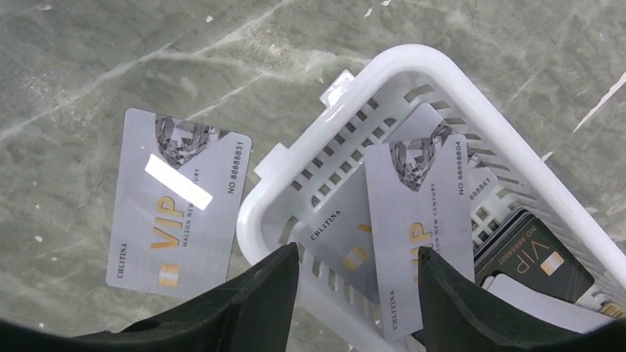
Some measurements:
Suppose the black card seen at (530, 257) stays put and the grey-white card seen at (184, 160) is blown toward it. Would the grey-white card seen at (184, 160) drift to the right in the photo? yes
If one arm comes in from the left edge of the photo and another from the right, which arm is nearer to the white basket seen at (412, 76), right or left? right
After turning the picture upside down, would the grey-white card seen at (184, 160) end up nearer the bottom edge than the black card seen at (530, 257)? yes
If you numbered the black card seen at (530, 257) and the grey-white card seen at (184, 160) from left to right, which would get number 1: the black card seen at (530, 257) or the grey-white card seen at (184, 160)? the grey-white card
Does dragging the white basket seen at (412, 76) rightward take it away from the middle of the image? yes
